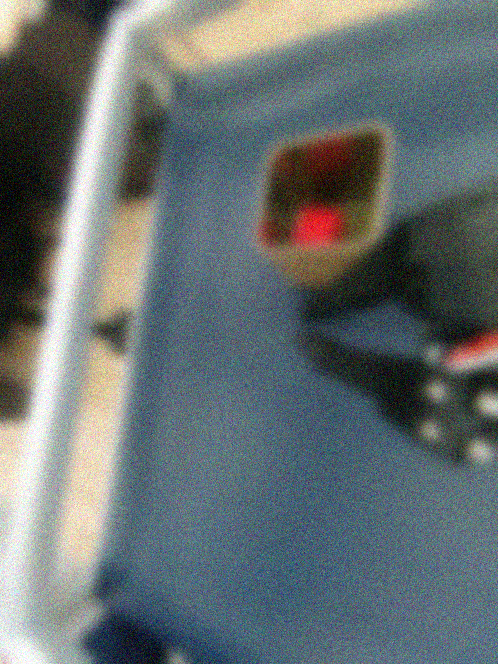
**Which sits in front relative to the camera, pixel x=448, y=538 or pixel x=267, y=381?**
pixel x=448, y=538

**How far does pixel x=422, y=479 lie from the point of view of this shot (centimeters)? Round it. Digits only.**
20

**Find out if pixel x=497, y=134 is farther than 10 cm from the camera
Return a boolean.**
true

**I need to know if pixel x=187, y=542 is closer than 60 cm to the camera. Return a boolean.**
true

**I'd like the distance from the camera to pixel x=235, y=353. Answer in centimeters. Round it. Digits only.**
29

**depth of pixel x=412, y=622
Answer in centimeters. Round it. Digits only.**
19

